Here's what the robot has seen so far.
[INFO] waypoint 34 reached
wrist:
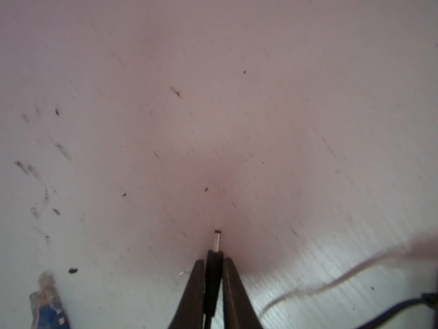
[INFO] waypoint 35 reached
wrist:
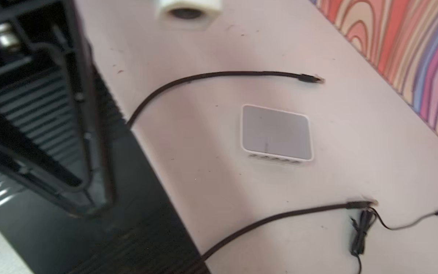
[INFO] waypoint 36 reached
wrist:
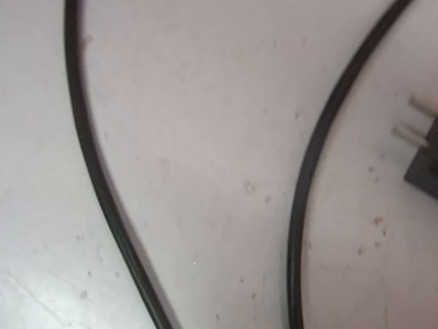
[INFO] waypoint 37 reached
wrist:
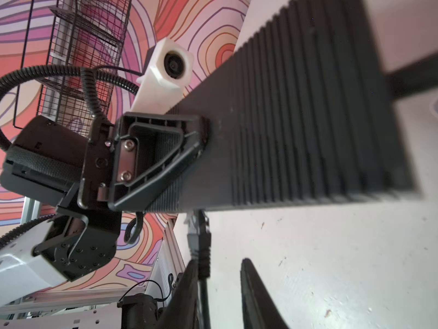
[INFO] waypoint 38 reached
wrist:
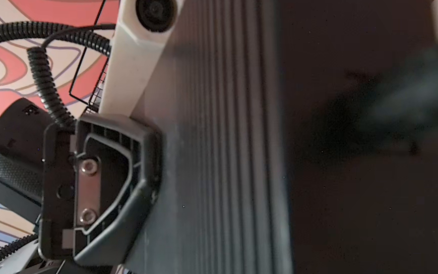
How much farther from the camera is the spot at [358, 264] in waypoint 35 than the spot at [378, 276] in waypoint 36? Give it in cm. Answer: 15.2 centimeters.
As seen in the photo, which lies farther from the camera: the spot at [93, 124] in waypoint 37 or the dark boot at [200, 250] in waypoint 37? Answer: The spot at [93, 124] in waypoint 37.
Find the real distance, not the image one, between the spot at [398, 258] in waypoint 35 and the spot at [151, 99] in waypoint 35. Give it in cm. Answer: Approx. 38.8 centimeters.
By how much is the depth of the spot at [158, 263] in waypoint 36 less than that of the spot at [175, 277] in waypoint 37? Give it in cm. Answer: 33.9 centimeters.
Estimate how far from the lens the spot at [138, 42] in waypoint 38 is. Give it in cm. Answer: Approx. 17.4 centimeters.
